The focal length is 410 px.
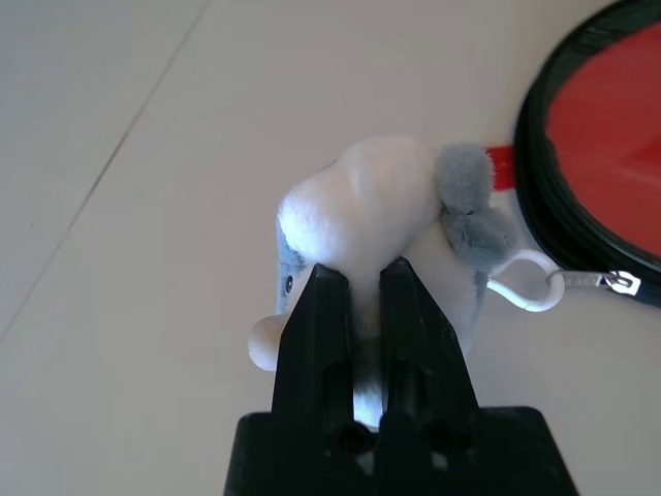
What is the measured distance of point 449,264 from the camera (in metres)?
0.124

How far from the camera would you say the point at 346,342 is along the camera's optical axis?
9.0 centimetres

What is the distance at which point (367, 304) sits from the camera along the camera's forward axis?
4.39 inches

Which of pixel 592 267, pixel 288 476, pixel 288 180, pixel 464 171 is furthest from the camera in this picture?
pixel 288 180

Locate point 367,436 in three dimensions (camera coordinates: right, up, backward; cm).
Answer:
(0.6, -2.9, -6.4)

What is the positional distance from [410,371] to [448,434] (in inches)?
0.75

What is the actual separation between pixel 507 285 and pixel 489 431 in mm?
148

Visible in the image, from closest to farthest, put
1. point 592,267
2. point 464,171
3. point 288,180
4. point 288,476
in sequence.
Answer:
point 288,476
point 464,171
point 592,267
point 288,180

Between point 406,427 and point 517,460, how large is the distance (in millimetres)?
16

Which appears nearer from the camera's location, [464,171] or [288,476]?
[288,476]

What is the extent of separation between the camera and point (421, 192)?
0.389 ft

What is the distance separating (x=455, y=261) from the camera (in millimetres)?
124

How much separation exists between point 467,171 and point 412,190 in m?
0.017

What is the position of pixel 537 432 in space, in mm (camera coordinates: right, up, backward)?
(31, -28, -61)

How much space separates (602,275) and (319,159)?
16.9cm

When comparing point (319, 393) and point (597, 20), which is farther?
point (597, 20)

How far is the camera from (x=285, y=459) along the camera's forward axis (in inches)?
2.37

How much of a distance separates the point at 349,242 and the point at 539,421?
2.52 inches

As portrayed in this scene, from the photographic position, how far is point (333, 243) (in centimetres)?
11.3

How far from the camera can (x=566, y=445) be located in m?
0.161

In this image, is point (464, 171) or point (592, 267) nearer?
point (464, 171)

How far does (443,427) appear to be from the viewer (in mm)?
65

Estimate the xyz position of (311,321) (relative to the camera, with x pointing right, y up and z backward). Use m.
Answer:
(-0.004, -0.016, -0.094)
